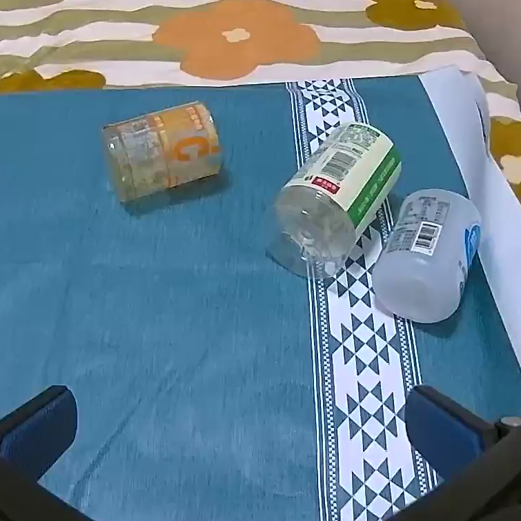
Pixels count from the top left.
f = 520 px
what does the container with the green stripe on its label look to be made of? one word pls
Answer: Plastic
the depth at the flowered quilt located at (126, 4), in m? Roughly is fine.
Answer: 0.90 metres
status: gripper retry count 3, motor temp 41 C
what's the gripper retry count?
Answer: The gripper retry count is 3.
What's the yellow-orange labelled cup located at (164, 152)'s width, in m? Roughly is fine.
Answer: 0.08 metres
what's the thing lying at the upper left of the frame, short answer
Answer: Clear container with an orange label
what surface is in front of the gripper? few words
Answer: Blue cloth with a patterned strip
